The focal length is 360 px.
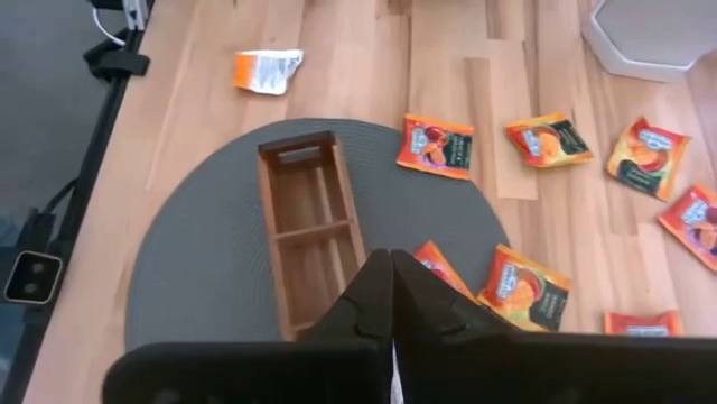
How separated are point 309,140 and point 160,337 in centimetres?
22.7

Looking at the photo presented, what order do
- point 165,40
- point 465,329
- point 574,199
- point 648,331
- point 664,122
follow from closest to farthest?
point 465,329 < point 648,331 < point 574,199 < point 664,122 < point 165,40

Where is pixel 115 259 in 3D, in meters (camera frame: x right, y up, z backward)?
(-0.239, -0.056, -0.359)

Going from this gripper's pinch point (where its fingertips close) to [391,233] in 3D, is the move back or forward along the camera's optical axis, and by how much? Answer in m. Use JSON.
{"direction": "forward", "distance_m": 0.250}

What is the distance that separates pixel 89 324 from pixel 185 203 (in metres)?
0.142

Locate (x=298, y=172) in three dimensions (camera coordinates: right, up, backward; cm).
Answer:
(-5.8, 3.2, -37.3)

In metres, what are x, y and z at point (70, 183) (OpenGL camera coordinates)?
(-0.305, 0.022, -0.384)

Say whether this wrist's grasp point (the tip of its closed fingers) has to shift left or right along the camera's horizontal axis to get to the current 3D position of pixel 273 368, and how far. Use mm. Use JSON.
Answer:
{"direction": "left", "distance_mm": 18}

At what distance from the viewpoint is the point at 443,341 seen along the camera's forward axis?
2.35 inches

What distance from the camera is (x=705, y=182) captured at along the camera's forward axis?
0.373 metres

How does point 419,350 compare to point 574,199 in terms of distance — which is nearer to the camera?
point 419,350

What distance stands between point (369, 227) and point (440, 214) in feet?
0.241

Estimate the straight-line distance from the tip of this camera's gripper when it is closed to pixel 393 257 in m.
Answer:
0.011

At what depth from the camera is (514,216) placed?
0.366 meters

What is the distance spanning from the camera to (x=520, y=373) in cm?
3.8

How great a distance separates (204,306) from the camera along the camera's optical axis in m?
0.342

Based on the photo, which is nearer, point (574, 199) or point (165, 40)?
point (574, 199)

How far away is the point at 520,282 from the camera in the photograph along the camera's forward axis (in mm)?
333

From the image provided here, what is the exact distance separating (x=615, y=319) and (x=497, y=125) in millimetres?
220

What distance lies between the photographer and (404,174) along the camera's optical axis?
380 mm

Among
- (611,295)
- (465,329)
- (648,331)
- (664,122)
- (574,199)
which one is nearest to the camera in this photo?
(465,329)

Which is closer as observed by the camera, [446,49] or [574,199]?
[574,199]

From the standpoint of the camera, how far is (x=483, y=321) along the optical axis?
64mm

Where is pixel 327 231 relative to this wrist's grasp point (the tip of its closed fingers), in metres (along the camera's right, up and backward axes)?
(-0.035, -0.006, -0.211)

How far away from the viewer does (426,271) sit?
9.0cm

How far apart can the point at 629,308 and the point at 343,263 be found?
27.0cm

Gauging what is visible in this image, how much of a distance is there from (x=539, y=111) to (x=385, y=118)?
173 millimetres
